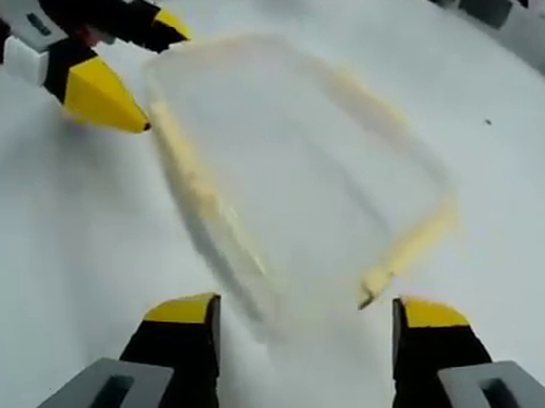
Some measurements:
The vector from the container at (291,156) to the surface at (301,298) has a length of 11 cm.
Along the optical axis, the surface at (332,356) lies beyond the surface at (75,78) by 3 cm.
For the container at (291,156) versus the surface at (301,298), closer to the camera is the surface at (301,298).
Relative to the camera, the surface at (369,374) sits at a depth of 13 cm.
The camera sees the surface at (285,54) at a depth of 31 cm.
